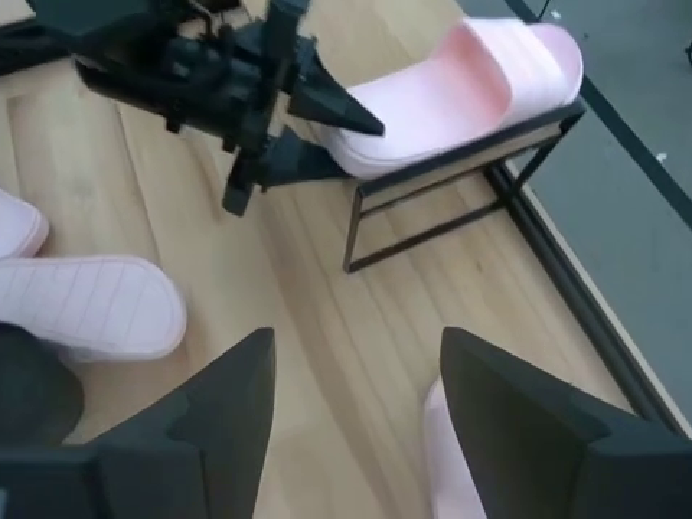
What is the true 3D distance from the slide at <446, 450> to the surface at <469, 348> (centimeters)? 34.2 centimeters
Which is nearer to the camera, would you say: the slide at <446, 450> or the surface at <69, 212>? The slide at <446, 450>
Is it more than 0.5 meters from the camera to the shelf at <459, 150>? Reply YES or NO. NO
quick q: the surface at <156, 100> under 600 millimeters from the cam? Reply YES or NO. YES
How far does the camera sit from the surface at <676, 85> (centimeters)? 180.7 centimeters
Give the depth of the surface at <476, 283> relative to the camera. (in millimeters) 513 millimeters
